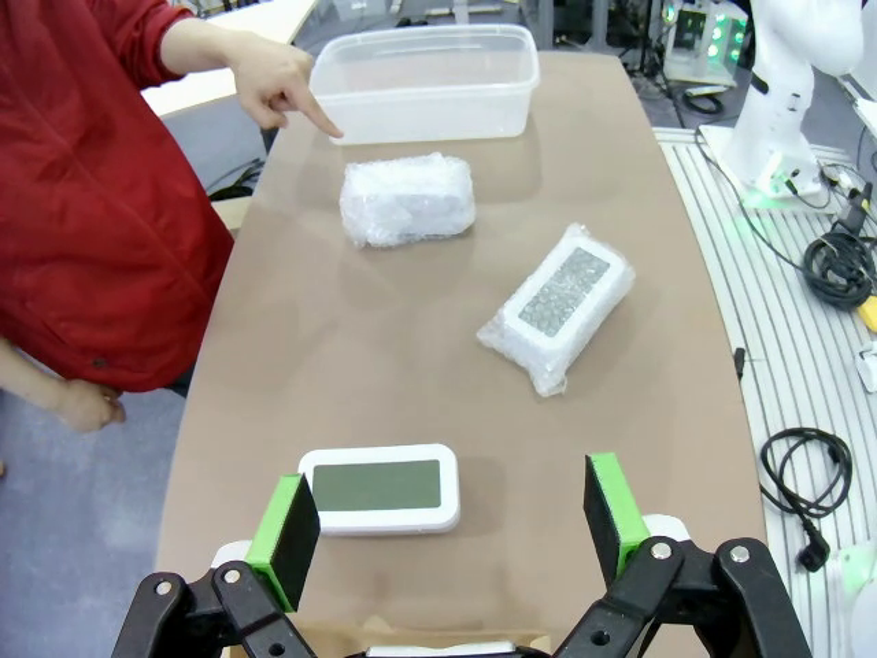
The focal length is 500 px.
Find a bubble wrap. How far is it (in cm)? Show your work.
Pixel: (409, 199)
Edge pixels: (342, 208), (472, 193)
Size in pixels = √((472 - 342)² + (208 - 193)²) = 131 px
True size ≈ 14.8 cm
Depth = focal length × true size / size in pixels = 500 × 14.8 / 131 = 56.5 cm
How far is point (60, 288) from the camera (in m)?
0.47
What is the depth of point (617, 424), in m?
0.45
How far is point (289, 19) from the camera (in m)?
1.05
